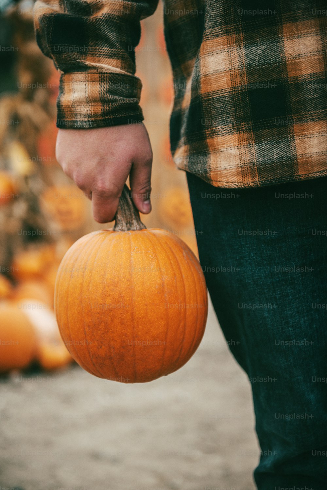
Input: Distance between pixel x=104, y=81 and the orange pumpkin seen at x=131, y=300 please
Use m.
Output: 0.262 m
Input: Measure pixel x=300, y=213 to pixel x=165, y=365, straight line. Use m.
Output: 0.263 m
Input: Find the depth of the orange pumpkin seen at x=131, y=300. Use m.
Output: 0.814 m
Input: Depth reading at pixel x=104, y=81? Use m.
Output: 0.773 m
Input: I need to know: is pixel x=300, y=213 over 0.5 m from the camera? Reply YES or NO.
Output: YES
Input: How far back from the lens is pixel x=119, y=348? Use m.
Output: 0.822 m
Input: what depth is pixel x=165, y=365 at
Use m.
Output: 0.858 m
